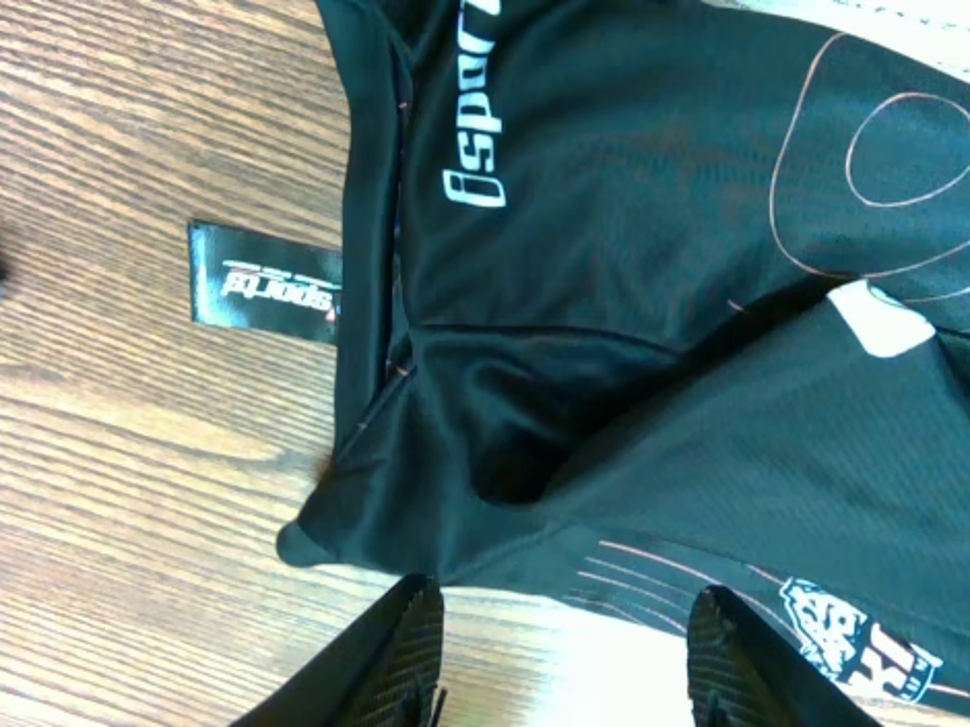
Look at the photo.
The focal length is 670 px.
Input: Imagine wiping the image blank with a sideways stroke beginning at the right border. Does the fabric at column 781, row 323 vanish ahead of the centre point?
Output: yes
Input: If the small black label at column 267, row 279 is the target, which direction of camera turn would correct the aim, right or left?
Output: left
